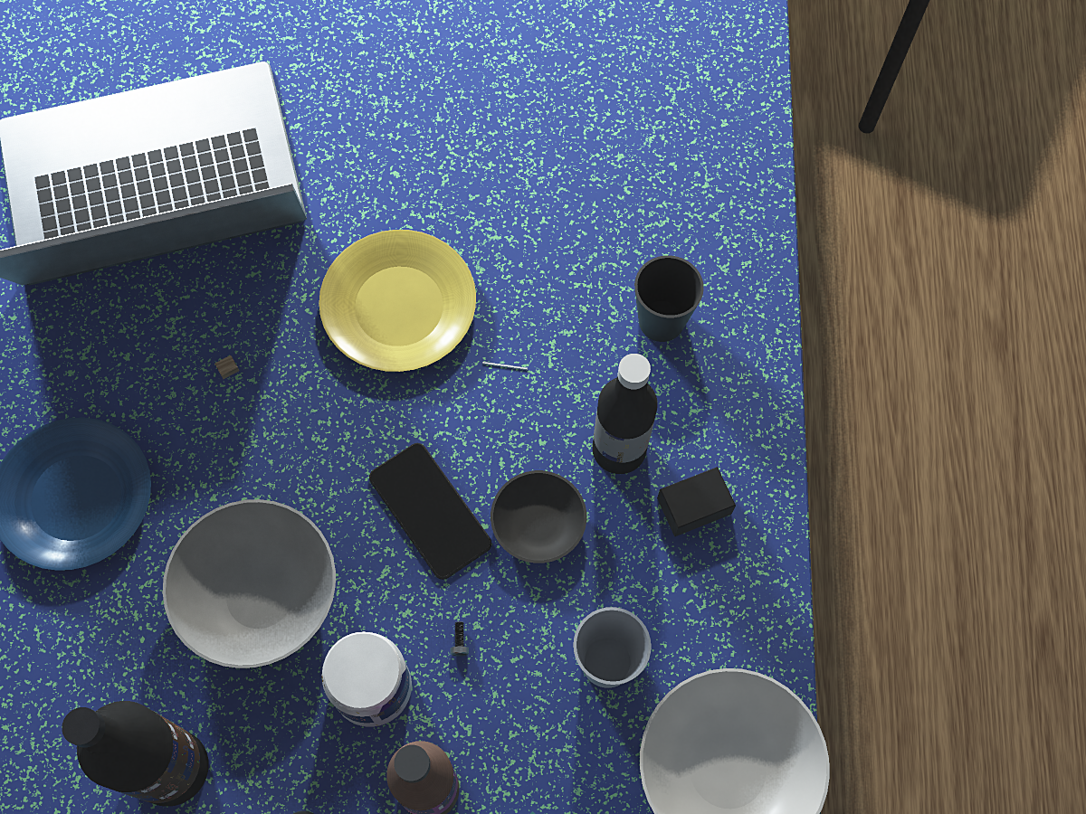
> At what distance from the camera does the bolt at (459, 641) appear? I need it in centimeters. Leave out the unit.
143
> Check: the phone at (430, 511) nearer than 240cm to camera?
Yes.
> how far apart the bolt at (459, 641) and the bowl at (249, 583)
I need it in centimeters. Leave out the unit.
23
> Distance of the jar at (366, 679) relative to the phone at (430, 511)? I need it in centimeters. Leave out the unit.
22
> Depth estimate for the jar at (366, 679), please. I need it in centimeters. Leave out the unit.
133
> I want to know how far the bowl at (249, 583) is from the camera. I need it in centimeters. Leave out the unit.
145
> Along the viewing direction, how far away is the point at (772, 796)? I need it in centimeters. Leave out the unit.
138
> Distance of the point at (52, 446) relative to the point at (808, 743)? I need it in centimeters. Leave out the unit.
86
